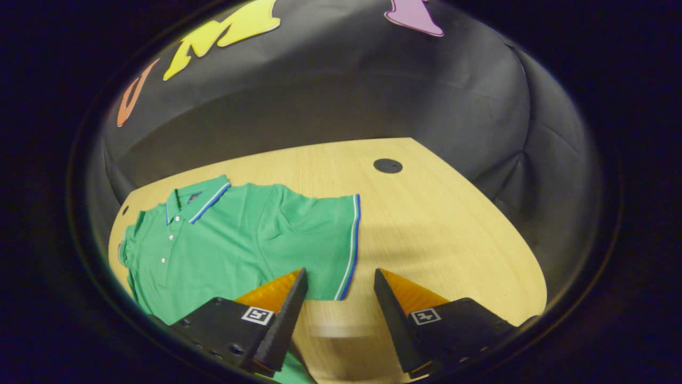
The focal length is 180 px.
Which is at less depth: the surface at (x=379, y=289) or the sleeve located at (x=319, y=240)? the surface at (x=379, y=289)
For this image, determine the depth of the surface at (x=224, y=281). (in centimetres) 12.2 cm
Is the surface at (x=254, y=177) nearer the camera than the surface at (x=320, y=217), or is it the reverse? the surface at (x=320, y=217)
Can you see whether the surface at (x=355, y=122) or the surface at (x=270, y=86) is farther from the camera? the surface at (x=355, y=122)
